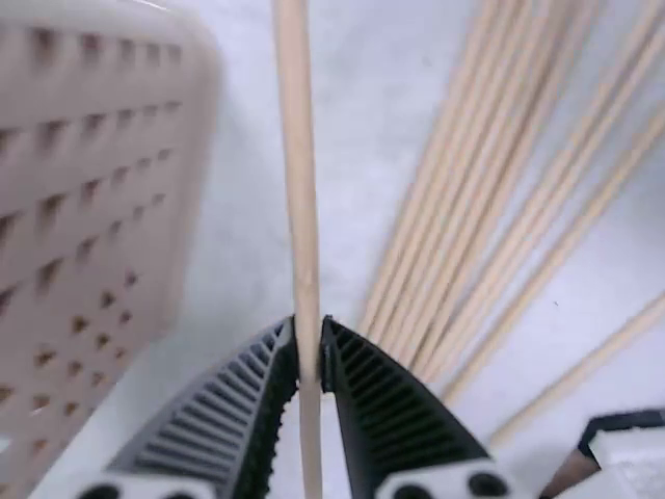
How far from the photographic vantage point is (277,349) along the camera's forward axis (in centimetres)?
11.6

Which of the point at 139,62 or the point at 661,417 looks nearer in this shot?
the point at 139,62

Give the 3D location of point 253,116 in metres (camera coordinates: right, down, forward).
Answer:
(-0.032, -0.054, 0.188)

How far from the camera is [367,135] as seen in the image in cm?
18.6

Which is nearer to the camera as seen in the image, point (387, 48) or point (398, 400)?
point (398, 400)

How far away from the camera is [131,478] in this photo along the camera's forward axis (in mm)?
74

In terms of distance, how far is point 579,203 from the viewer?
0.617 feet

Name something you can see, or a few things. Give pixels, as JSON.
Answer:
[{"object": "chopstick", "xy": [296, 187]}]

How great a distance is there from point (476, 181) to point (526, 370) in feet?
0.306

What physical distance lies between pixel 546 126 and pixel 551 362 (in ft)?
0.346

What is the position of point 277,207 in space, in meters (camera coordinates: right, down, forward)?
(-0.024, -0.019, 0.201)

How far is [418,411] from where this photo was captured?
95mm

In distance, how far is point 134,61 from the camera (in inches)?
4.79

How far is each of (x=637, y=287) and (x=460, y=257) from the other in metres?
0.074

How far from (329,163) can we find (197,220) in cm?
6.4

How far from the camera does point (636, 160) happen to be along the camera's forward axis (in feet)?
0.589

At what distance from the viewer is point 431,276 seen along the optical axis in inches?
8.08

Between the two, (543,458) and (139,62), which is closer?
(139,62)
